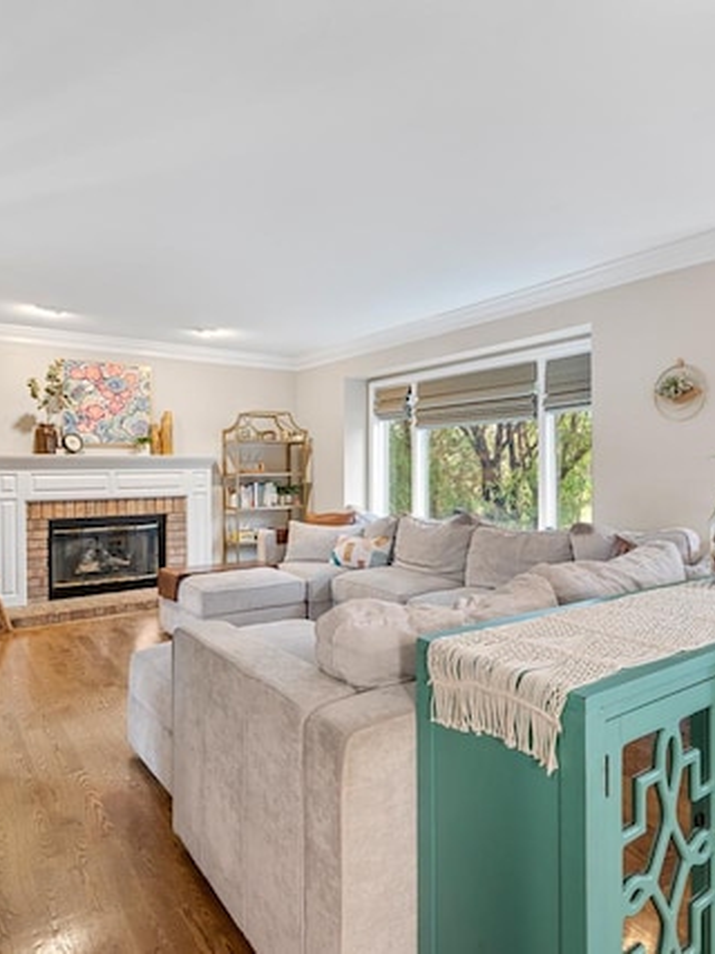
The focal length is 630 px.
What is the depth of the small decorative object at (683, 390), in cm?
331.1
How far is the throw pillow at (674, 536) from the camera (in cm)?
287.5
